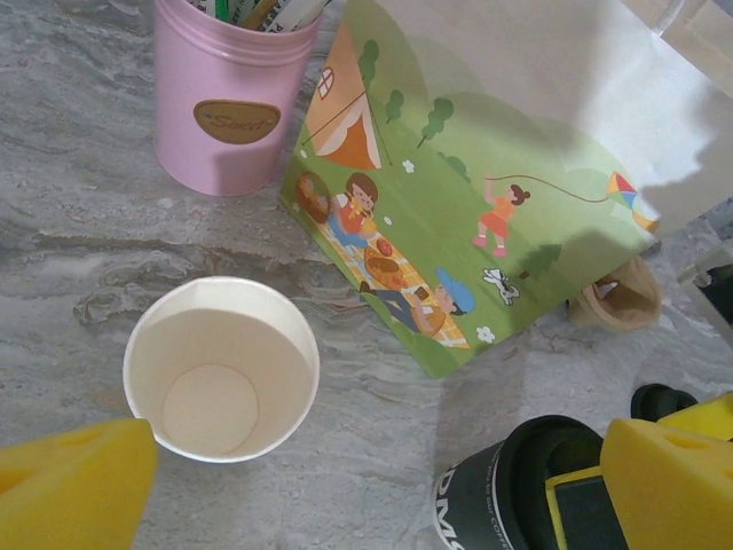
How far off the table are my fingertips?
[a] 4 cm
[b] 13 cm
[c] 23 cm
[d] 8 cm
[c] 23 cm
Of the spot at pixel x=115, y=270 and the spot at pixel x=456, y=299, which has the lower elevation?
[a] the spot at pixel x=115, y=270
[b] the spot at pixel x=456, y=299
[a] the spot at pixel x=115, y=270
